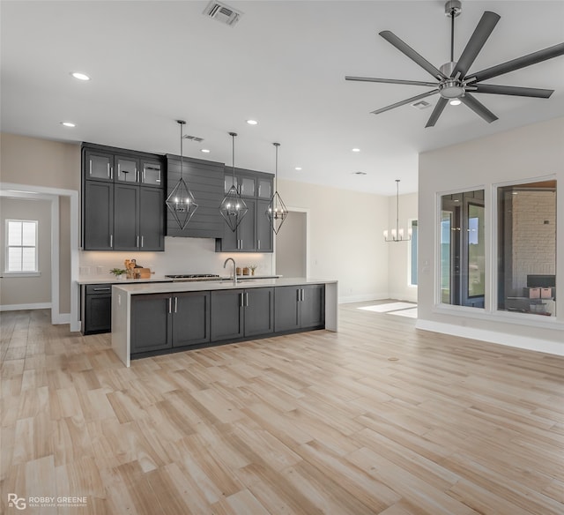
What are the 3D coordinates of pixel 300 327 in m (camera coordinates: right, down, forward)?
(0.29, 1.12, 5.74)

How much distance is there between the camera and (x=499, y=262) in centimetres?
534

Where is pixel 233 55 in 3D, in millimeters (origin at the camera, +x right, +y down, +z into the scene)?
(-434, -1828, 3254)

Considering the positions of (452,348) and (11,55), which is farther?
(452,348)

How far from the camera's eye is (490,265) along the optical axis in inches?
212

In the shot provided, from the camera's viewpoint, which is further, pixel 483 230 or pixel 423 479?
pixel 483 230

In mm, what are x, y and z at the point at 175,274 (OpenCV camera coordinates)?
(-2055, 333, 6969)

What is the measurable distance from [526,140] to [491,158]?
0.49 metres

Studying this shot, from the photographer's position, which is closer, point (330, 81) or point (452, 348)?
point (330, 81)

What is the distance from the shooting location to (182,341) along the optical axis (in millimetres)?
4605

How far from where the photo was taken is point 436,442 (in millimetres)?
2412

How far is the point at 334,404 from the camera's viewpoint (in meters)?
3.02

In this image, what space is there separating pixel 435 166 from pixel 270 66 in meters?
3.80

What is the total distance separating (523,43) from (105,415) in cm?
458

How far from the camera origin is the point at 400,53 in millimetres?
3168

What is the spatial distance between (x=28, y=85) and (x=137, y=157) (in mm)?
2447

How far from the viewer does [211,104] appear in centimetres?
433

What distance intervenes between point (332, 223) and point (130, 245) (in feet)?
16.9

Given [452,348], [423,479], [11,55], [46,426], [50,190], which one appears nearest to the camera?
[423,479]

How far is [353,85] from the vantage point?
3768 mm

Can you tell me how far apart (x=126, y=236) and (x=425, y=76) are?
507cm

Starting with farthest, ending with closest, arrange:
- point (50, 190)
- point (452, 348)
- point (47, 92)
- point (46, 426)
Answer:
point (50, 190), point (452, 348), point (47, 92), point (46, 426)

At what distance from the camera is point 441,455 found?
2258mm
